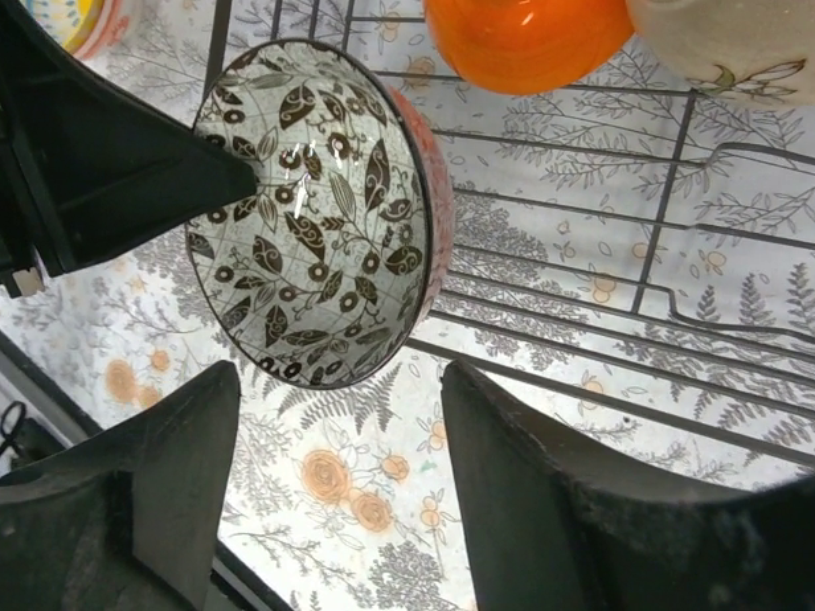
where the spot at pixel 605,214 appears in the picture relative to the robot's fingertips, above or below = Above.
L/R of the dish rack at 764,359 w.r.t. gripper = Right.
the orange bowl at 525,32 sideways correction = Right 83 mm.
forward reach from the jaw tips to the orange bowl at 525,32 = 177 mm.
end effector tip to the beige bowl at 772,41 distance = 176 mm.
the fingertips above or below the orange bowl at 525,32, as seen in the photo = Below.
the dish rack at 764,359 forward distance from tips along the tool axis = 75 mm.
